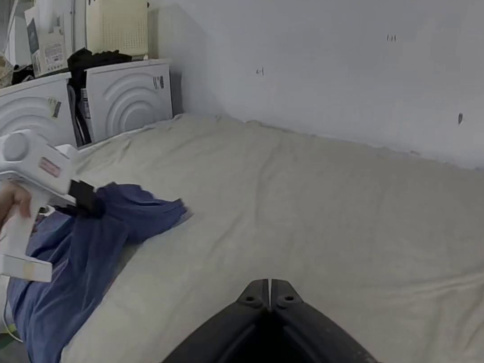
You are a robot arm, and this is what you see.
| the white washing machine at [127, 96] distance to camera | 119.1cm |
